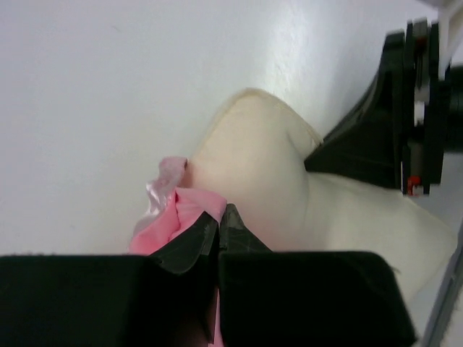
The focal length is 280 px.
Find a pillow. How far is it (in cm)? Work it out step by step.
Position in the image: (248, 160)
Opposite edges: (210, 127), (425, 282)
Size in pixels = sqrt((425 - 210)**2 + (282 - 127)**2) = 265 px
Actual size ~ 28.9 cm
Depth = focal length * actual size / size in pixels = 280 * 28.9 / 265 = 30.5 cm
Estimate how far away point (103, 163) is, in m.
0.399
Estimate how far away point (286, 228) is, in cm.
28.8
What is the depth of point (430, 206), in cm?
33.1
